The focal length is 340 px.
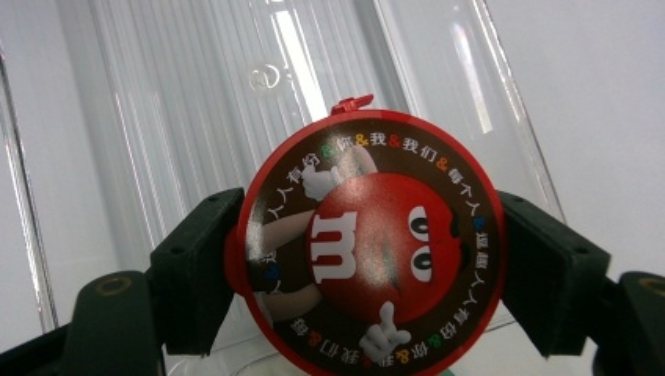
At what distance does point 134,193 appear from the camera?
0.556ft

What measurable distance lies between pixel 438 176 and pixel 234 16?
16.3 cm

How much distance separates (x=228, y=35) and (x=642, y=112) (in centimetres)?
25.3

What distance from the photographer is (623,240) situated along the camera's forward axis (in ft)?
0.645

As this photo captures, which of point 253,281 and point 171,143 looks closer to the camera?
point 253,281

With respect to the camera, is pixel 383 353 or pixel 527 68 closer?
pixel 383 353

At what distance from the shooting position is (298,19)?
192 mm

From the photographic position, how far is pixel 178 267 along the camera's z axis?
0.210 feet

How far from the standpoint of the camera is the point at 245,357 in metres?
0.164

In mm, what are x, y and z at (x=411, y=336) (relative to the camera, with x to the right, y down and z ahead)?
(18, 33, 76)

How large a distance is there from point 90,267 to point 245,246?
0.437ft

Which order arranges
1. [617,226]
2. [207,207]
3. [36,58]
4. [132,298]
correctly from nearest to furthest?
1. [132,298]
2. [207,207]
3. [36,58]
4. [617,226]

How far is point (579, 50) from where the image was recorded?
211mm

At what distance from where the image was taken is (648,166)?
0.205 m

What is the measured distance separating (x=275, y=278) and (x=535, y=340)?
58mm

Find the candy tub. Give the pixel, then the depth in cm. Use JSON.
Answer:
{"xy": [369, 242], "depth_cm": 7.6}

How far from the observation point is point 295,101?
185 mm

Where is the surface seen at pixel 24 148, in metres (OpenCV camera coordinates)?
(-0.152, -0.019, 0.167)
